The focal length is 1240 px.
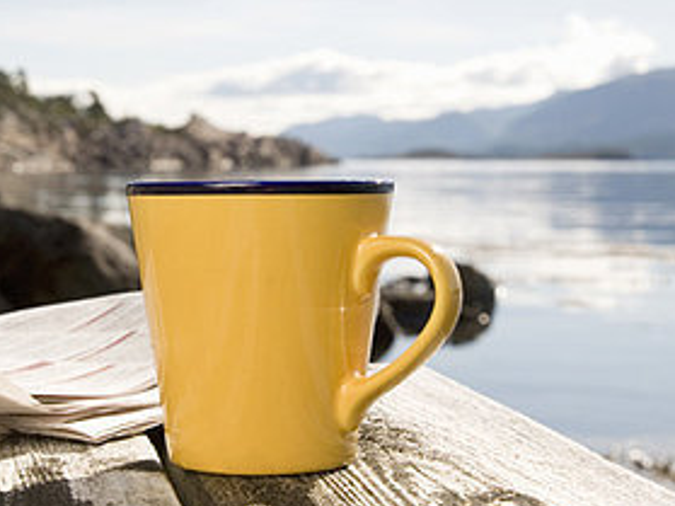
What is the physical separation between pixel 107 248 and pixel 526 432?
7.10 meters

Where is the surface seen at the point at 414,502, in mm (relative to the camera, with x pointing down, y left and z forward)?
(169, -52, 865)

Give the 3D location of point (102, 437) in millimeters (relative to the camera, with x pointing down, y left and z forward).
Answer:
(152, 193, 1013)

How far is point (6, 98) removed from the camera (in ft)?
221

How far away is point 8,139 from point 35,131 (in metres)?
5.95

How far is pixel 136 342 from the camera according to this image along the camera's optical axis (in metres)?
1.30

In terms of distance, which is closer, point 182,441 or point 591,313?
point 182,441

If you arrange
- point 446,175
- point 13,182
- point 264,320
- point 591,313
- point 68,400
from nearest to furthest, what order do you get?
point 264,320 < point 68,400 < point 591,313 < point 13,182 < point 446,175

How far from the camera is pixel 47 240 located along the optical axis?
8.04 meters

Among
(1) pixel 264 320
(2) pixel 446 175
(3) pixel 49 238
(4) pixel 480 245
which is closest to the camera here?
(1) pixel 264 320

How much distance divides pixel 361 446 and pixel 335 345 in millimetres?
146

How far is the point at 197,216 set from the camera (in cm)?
86

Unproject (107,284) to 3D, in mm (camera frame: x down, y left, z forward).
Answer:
(205, 1471, 7848)

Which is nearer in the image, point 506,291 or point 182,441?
point 182,441

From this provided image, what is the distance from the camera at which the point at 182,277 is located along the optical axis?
0.89 m

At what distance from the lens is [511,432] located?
3.63 ft

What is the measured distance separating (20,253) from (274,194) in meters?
7.49

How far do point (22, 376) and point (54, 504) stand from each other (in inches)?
14.2

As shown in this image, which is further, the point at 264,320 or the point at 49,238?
the point at 49,238

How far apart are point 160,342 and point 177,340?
0.09 feet

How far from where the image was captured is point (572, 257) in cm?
1804

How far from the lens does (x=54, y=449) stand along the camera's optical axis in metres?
1.00

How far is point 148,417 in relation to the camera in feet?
3.48
